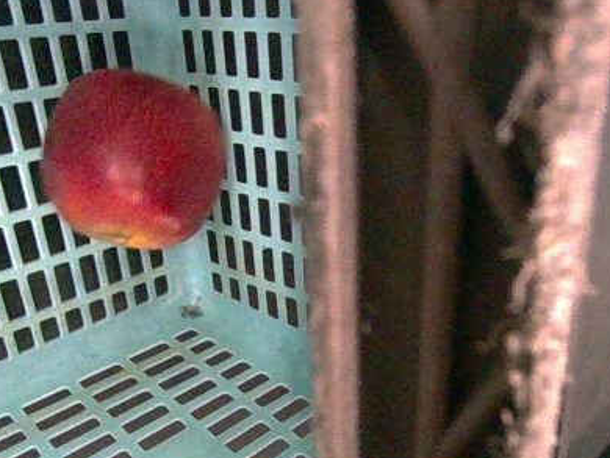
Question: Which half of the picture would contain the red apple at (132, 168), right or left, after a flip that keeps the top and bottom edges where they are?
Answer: Right

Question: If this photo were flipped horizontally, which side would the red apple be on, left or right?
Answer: Right

